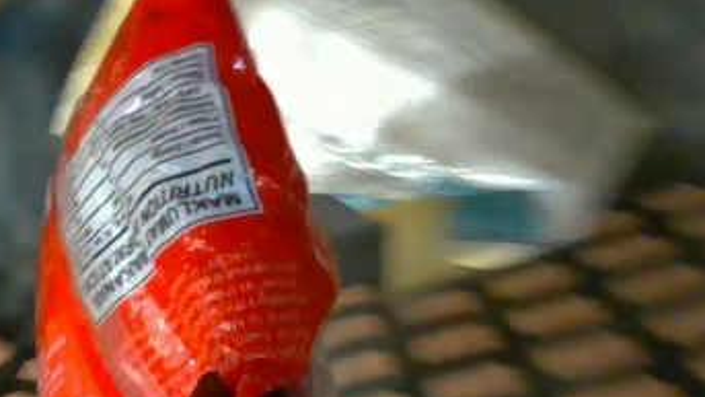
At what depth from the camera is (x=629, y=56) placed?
28.8 centimetres

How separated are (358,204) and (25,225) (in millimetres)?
148

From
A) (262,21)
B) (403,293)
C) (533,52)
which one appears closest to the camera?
(262,21)

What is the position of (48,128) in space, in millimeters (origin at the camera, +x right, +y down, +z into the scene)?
(-131, -30, 270)

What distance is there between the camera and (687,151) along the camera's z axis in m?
0.30

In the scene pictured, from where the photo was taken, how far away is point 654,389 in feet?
0.67

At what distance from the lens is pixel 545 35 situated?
0.923ft

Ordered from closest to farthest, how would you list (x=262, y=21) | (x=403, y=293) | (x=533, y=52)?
(x=262, y=21) < (x=533, y=52) < (x=403, y=293)

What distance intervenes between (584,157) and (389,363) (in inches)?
3.90

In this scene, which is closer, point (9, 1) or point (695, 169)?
point (9, 1)

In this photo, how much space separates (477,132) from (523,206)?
3.0 cm

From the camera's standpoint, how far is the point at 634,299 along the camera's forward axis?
9.45 inches

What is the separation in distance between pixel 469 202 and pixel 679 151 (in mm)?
111

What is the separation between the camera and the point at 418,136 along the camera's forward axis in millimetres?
237

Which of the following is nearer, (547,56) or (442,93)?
(442,93)

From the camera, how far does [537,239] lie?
24.0 centimetres

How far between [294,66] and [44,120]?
118mm

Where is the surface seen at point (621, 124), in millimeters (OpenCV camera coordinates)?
(101, -29, 273)

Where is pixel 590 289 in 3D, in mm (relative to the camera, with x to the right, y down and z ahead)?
(82, 31, 250)

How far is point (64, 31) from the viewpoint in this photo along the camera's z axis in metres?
0.26

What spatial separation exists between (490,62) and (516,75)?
11 millimetres

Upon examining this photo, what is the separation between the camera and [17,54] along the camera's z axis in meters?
0.26
